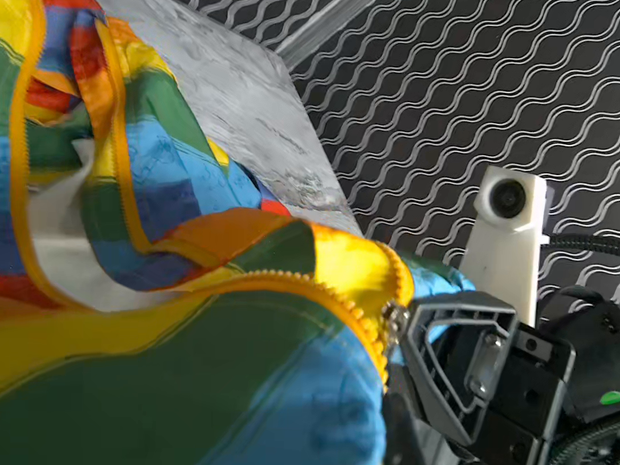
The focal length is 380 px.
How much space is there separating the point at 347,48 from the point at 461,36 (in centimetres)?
24.6

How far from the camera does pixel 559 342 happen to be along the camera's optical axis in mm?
187

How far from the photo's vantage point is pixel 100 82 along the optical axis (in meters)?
0.326

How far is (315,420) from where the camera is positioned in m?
0.076

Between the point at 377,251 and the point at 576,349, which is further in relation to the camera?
the point at 576,349

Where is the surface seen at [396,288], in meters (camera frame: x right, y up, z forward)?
(0.032, -0.019, 0.138)

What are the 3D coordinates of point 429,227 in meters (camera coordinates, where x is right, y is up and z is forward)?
(0.232, 0.010, 0.706)

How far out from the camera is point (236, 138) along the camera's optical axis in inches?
22.15

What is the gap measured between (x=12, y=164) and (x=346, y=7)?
654 mm

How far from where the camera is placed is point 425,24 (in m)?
0.680

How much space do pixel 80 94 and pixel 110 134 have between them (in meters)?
0.049

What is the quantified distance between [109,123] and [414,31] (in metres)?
0.596

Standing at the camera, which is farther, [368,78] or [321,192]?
[368,78]

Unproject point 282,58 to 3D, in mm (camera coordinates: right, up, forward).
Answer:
(-54, 350, 810)

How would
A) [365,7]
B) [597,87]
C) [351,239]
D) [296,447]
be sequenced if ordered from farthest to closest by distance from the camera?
[365,7] → [597,87] → [351,239] → [296,447]

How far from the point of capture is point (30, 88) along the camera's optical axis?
12.70 inches

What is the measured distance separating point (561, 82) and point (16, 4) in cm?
67.6

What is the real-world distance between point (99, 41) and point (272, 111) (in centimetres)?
36.5

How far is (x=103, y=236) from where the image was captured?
0.289 metres

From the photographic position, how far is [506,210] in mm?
205

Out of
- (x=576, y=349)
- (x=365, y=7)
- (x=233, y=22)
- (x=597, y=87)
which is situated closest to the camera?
(x=576, y=349)

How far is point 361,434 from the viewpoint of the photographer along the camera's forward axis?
76mm

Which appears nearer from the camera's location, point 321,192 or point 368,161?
point 321,192
